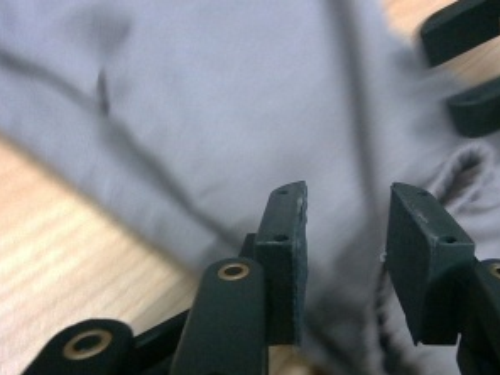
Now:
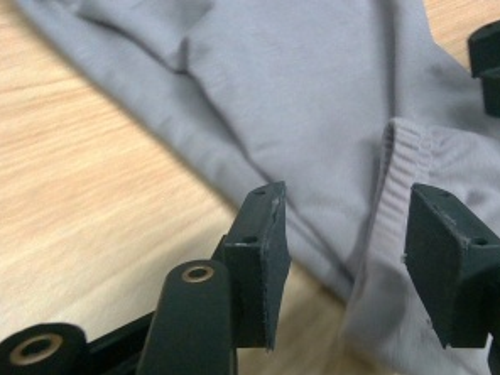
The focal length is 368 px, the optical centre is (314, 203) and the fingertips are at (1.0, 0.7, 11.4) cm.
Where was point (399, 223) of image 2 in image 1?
[238, 128]
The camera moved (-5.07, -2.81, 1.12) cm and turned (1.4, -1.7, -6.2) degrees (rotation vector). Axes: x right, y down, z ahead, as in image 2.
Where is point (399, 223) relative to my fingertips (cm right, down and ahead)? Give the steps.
Match in image 1: (238, 128)
Lens distortion: small
With the camera's turn undone = (238, 128) rotated by (-1.4, 1.7, 6.2) degrees = (258, 131)
Disparity in x = 258 - 399 = -141 px
Pixels from centre = 258 - 314 = -56 px
Depth = (focal length * move right - pixels from centre * move ahead) / disparity = (368 * (-5.07) - (-56) * 1.12) / (-141) = (-1865.76 - (-62.72)) / (-141) = -1803.04 / (-141) = 12.8 cm
Right of the camera = (x - centre x) * depth / focal length = (399 - 314) * 12.8 / 368 = 3.0 cm
Down from the camera = (y - centre y) * depth / focal length = (223 - 203) * 12.8 / 368 = 0.7 cm
Offset = (right, down, depth) - fingertips = (3.0, 0.7, 12.8) - (1.0, 0.7, 11.4) = (2.0, 0.0, 1.4) cm
Between the fingers? maybe
